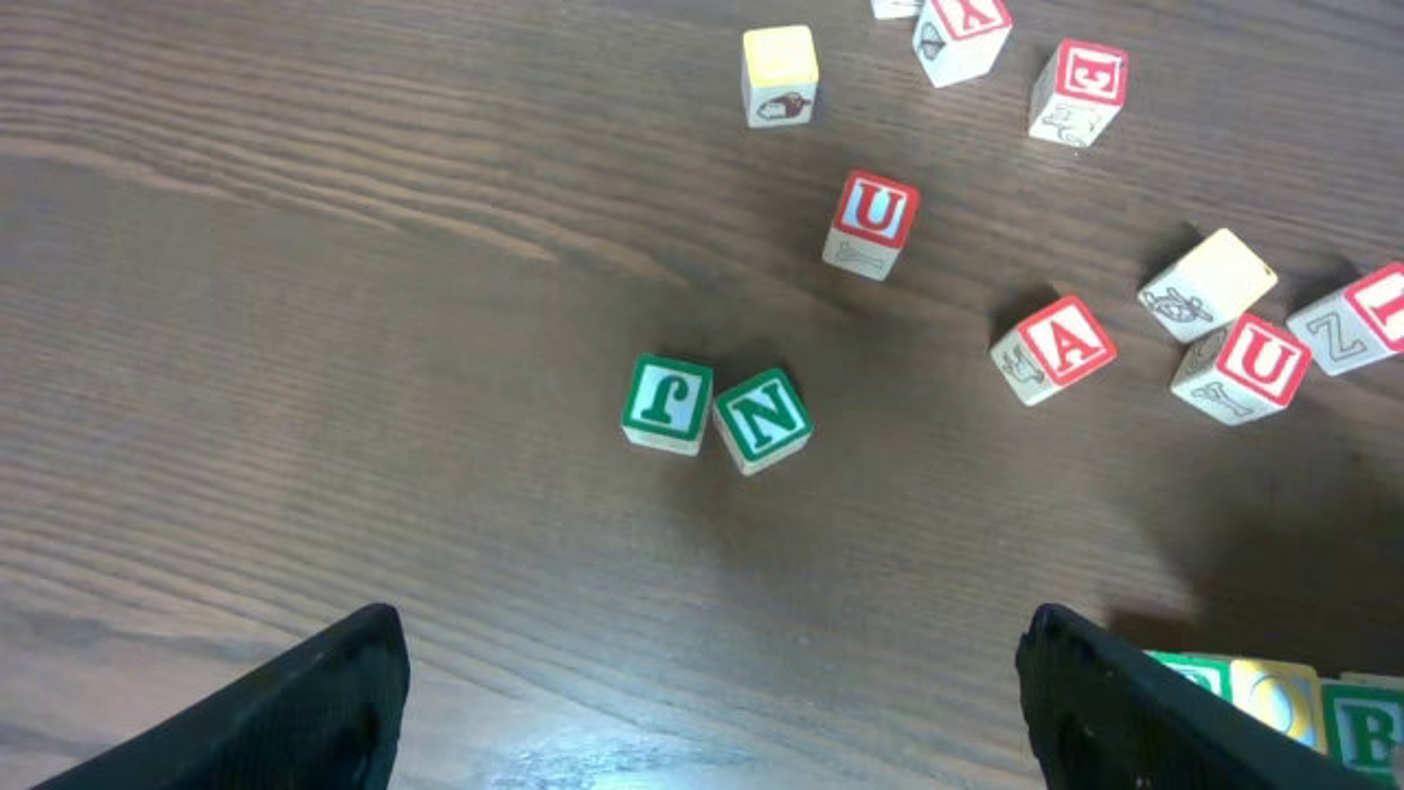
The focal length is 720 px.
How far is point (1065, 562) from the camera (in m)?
0.284
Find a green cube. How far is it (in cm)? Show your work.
Pixel: (670, 391)
Edges: (629, 396), (706, 413)
Apparent size = sqrt((706 - 629)^2 + (413 - 396)^2) = 79 px
Actual size ≈ 3.0 cm
Depth = focal length * actual size / apparent size = 720 * 3.0 / 79 = 27.3 cm
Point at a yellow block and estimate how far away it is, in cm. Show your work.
Pixel: (782, 64)
Edges: (747, 60), (815, 52)
Apparent size = sqrt((815 - 747)^2 + (60 - 52)^2) = 68 px
Actual size ≈ 3.0 cm
Depth = focal length * actual size / apparent size = 720 * 3.0 / 68 = 31.8 cm
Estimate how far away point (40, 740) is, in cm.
27.1
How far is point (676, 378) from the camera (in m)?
0.275
